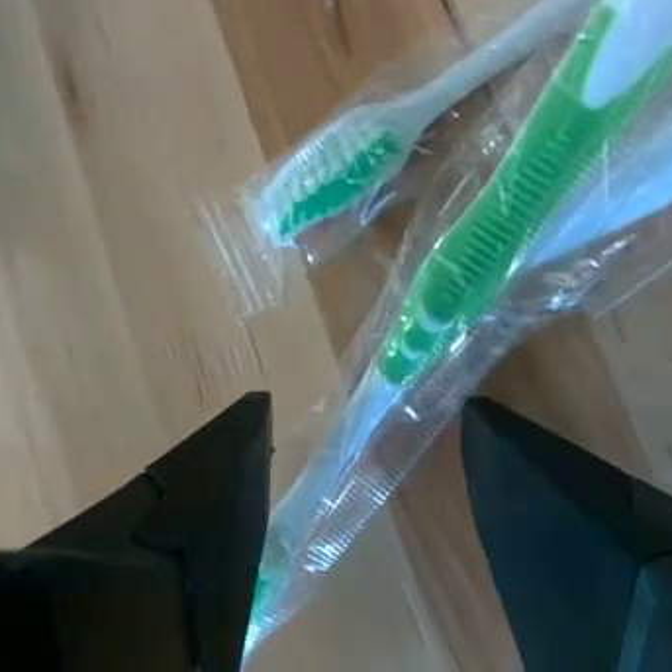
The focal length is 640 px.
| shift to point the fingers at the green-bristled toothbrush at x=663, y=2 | right 2 in, then up 3 in |
